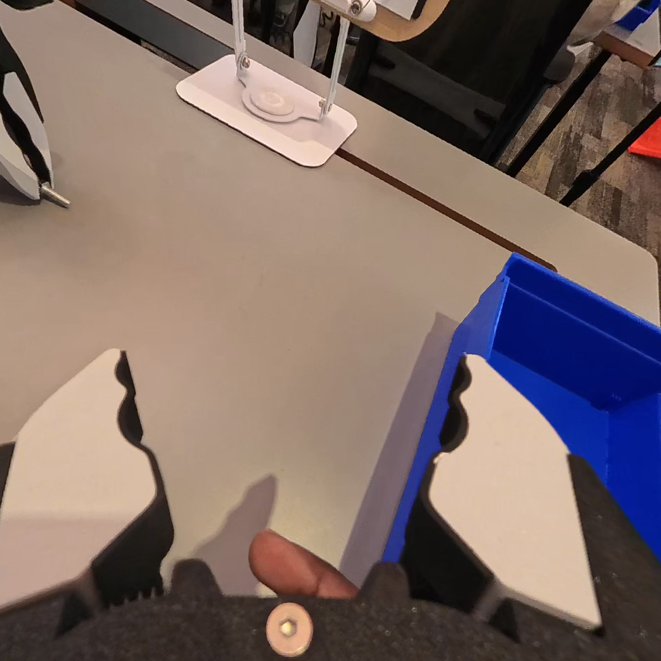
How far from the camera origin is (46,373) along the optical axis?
0.890ft

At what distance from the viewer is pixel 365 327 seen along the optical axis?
15.59 inches

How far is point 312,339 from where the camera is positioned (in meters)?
0.368

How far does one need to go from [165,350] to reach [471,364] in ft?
0.890

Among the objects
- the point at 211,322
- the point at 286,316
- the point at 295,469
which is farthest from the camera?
the point at 286,316

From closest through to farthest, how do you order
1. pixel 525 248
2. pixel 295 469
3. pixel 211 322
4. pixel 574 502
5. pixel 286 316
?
pixel 574 502 < pixel 295 469 < pixel 211 322 < pixel 286 316 < pixel 525 248

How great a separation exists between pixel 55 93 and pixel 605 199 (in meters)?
2.765

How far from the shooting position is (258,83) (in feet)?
1.897

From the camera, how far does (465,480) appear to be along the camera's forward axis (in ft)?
0.248

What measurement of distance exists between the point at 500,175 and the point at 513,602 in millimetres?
694

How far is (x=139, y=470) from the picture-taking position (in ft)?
0.228

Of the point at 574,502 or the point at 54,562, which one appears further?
the point at 574,502

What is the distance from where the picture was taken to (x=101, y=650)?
0.040m

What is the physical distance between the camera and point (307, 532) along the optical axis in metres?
0.268

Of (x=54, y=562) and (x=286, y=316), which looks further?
(x=286, y=316)

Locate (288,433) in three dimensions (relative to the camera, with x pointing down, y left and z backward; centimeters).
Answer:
(8.9, 3.7, -30.7)

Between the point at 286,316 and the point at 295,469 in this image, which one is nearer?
the point at 295,469

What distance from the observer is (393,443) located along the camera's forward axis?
0.333m

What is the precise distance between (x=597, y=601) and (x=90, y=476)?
8.9 centimetres

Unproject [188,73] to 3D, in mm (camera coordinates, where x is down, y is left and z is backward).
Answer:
(-357, 204, -552)

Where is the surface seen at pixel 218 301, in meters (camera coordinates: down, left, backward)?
(-0.026, 0.110, -0.359)

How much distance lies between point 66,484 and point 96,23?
732 mm

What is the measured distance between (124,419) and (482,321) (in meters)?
0.306
